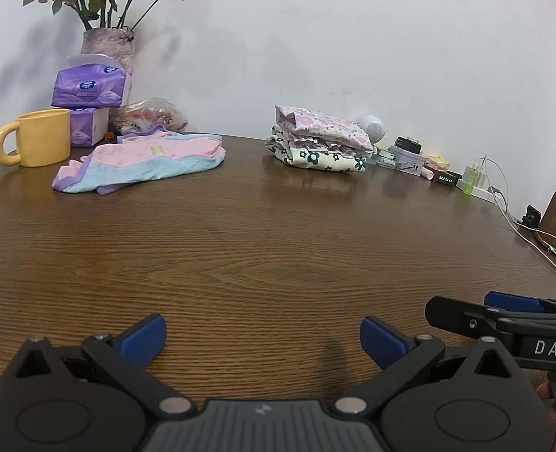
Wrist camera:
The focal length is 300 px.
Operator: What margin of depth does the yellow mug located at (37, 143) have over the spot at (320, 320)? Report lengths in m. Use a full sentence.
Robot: Taking the spot at (320, 320) as the reference, the yellow mug located at (37, 143) is farther away by 0.131m.
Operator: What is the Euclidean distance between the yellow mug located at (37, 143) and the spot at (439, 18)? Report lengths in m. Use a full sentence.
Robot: A straight line from the yellow mug located at (37, 143) to the spot at (439, 18) would be 1.109m long.
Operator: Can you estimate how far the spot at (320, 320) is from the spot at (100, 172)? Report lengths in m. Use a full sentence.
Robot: A string stretched from the spot at (100, 172) to the spot at (320, 320) would measure 0.312m.
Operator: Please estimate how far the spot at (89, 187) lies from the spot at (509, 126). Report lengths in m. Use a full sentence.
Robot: In the real scene, the spot at (89, 187) and the spot at (509, 126) are separated by 1.439m, point to point.
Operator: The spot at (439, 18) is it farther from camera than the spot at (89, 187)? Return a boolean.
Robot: true
